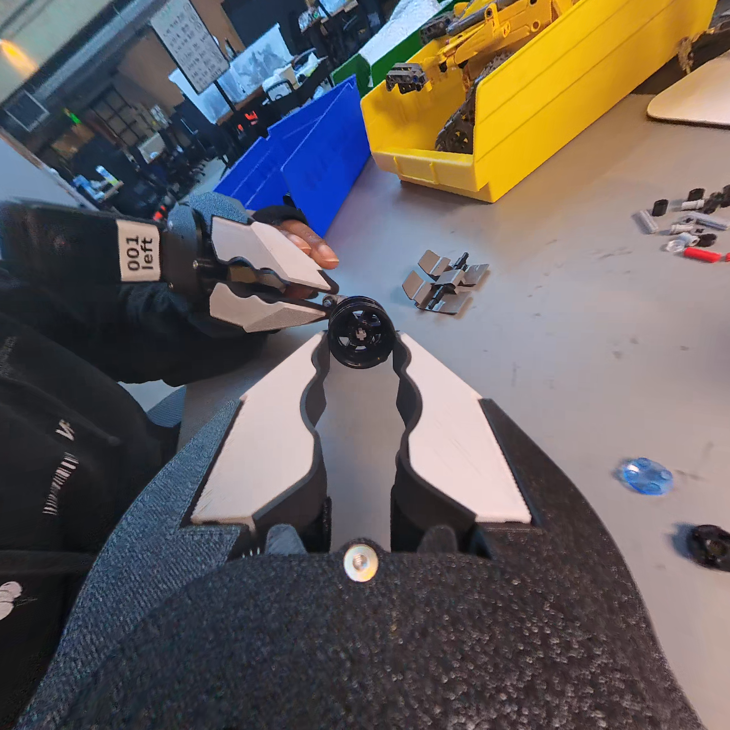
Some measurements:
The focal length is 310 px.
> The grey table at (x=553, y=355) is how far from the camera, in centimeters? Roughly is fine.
That's 19 cm.
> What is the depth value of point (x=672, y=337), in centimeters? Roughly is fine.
The depth is 17 cm.
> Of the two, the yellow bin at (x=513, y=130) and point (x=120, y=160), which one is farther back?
Point (x=120, y=160), I'd say.
